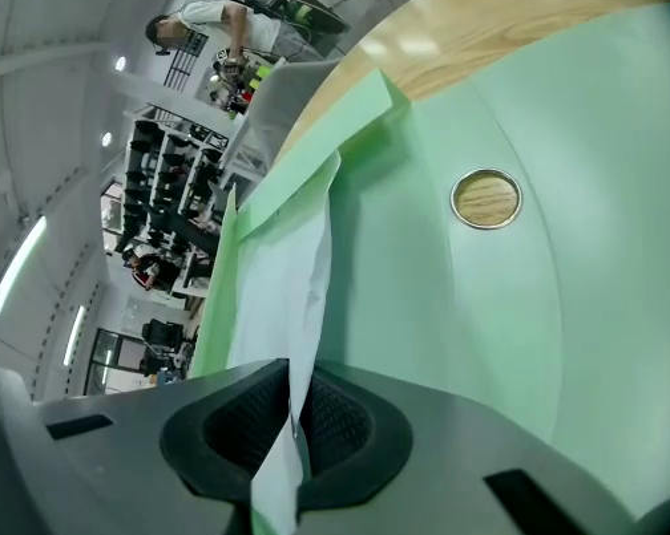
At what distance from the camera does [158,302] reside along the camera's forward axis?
12.747ft

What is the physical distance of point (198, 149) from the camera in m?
1.691

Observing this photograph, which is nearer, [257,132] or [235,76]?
[257,132]

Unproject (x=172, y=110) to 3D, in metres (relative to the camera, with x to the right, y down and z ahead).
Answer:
(-1.827, -1.862, 1.473)

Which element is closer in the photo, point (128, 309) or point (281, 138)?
point (281, 138)

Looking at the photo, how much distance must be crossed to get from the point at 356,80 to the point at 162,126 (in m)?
2.400

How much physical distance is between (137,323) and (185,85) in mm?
7187

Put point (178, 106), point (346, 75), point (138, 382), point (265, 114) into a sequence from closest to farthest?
point (346, 75), point (265, 114), point (178, 106), point (138, 382)

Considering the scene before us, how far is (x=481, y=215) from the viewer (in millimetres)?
72

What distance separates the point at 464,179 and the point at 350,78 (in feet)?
0.731

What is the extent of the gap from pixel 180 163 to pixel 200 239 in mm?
1280

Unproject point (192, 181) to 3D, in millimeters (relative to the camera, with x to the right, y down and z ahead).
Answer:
(-1689, -1051, 1905)

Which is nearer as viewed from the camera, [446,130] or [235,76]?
[446,130]

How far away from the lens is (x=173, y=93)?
1363 millimetres

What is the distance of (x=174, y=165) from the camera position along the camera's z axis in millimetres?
1635

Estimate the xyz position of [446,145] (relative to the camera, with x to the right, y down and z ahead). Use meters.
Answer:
(0.058, -0.060, 0.088)

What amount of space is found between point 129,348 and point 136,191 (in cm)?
417.9

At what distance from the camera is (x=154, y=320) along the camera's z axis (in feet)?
8.991

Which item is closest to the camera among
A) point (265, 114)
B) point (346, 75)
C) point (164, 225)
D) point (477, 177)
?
point (477, 177)

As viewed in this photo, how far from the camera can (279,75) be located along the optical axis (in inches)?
19.63

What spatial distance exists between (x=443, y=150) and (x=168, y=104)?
2974 millimetres

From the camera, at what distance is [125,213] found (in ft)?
5.893

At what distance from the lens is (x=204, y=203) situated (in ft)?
7.720
